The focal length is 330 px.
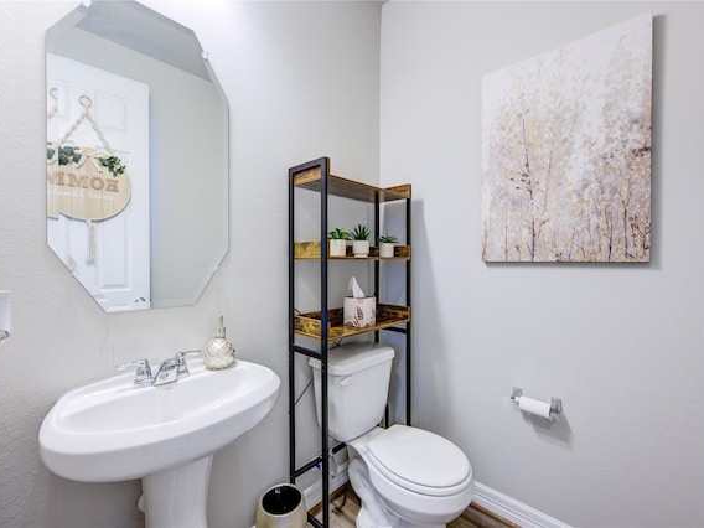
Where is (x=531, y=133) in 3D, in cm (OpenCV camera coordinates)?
(74, -54, 138)

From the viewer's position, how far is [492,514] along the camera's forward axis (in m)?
1.52

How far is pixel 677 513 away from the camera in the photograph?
1.15m

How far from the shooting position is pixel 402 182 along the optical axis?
1827mm

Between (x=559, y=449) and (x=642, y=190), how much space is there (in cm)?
104

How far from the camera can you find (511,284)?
1.47 metres

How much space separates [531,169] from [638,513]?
1336mm

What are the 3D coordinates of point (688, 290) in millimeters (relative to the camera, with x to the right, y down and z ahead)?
(1108, 88, 1116)

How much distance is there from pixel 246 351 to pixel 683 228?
160cm

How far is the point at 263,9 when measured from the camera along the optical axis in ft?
4.38

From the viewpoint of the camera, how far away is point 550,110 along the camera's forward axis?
133 cm

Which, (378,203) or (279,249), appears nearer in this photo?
(279,249)

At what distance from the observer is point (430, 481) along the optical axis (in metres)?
1.15

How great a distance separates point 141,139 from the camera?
3.40 ft

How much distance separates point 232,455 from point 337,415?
443mm

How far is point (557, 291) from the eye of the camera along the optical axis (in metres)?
1.36

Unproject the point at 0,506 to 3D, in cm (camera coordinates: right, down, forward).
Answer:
(-88, 60, 79)

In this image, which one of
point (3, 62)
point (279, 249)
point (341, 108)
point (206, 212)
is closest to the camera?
point (3, 62)

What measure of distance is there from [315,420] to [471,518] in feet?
2.71

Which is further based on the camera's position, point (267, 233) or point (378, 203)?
point (378, 203)

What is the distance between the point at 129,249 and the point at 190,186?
0.97ft

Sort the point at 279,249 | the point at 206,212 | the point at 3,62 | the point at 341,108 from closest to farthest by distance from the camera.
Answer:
the point at 3,62 → the point at 206,212 → the point at 279,249 → the point at 341,108

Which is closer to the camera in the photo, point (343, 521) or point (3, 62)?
point (3, 62)
